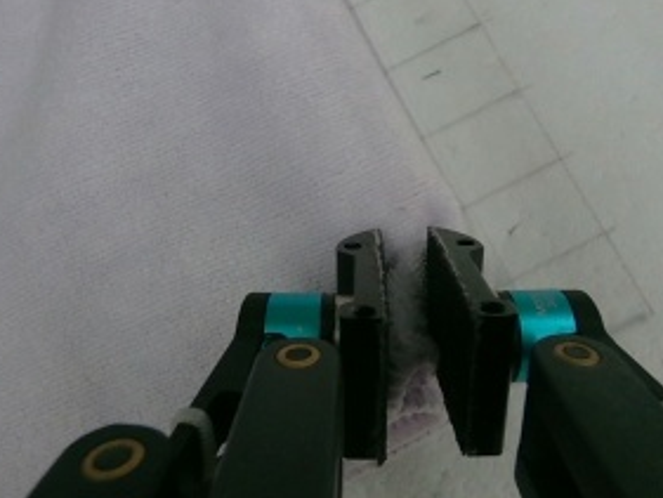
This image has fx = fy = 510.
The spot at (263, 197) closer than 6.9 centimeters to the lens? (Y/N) N.
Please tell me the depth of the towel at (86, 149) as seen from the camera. Maybe 13.2 centimeters.
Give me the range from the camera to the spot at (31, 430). That's 12.1 centimeters.
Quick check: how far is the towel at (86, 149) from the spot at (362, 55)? Around 7.3 centimeters.
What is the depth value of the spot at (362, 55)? Roughly 12.7 centimeters.
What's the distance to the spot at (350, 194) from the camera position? Approximately 12.3 centimeters.
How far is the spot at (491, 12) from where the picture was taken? 12.5 centimeters from the camera.
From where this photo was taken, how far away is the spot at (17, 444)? It's roughly 12.1 centimeters from the lens.
